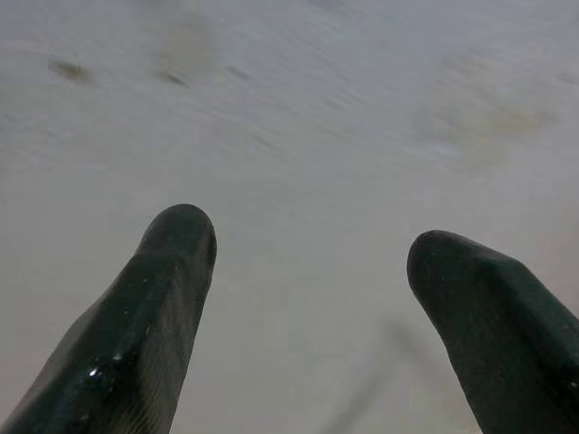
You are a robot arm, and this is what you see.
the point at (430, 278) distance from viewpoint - 0.094 metres
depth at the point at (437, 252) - 0.089 metres
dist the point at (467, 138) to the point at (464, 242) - 0.173 metres
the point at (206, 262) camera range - 0.095 metres
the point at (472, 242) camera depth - 0.086 metres
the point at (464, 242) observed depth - 0.086 metres
